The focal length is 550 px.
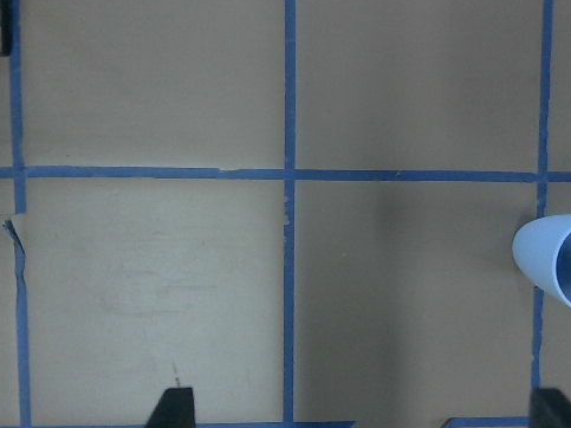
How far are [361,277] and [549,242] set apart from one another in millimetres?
168

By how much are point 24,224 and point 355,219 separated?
0.30 m

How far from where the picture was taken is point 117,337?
1.692 feet

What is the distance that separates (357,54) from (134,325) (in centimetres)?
32.3

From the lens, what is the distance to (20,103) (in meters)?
0.50

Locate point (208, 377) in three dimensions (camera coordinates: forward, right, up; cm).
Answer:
(52.0, -7.1, -15.3)

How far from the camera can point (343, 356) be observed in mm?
521

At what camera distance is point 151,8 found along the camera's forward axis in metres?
0.49

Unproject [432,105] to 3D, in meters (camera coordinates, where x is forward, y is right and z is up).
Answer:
(0.504, 0.137, 0.101)

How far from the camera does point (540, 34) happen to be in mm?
501

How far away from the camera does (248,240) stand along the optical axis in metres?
0.51

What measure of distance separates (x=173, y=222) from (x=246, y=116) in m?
0.12

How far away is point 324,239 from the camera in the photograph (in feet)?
1.68

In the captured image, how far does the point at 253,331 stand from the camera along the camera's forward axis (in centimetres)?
51.8

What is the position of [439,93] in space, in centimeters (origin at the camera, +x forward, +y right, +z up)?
(50.4, 14.3, 11.2)

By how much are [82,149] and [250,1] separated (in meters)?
0.20

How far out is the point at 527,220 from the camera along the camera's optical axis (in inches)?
20.27

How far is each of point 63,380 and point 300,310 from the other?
227 mm
